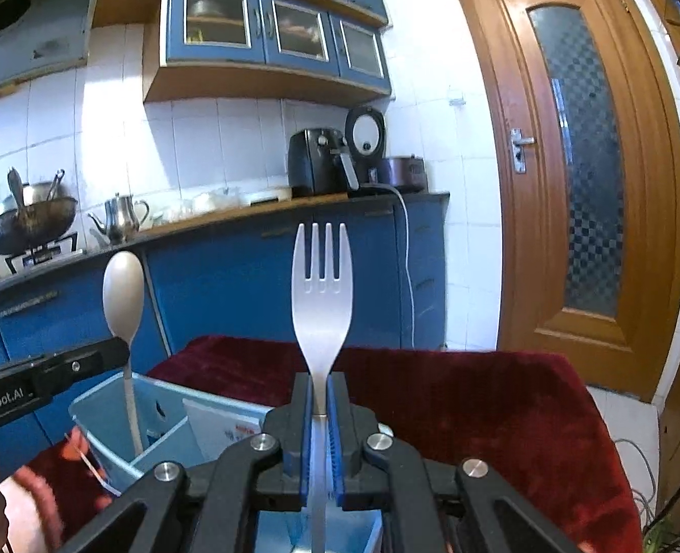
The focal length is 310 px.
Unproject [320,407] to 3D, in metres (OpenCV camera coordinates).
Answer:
(-0.007, 0.052, 0.116)

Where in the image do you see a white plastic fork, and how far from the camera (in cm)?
(322, 290), 13.9 cm

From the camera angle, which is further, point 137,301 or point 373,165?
point 373,165

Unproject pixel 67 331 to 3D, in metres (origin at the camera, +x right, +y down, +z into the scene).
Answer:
(-0.548, 0.098, 0.446)

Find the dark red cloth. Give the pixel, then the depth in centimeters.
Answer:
(468,397), 28.6 centimeters

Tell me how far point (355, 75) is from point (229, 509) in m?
1.485

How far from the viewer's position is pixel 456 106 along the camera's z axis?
3.882 ft

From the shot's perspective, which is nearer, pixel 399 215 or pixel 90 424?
pixel 90 424

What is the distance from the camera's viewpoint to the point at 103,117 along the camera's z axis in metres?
0.782

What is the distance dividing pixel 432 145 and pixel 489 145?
11.10 inches

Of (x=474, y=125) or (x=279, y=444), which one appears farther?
(x=474, y=125)

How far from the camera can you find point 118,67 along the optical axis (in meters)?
0.768

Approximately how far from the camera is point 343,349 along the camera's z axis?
0.420m

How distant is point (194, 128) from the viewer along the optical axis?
3.422 feet

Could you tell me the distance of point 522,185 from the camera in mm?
1071

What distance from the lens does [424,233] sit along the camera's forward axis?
1284mm

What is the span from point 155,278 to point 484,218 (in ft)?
4.122

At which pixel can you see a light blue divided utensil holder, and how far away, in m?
[111,402], 0.160 m

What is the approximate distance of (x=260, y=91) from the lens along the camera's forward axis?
3.674 feet

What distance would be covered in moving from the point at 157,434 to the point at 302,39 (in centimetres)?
133.5
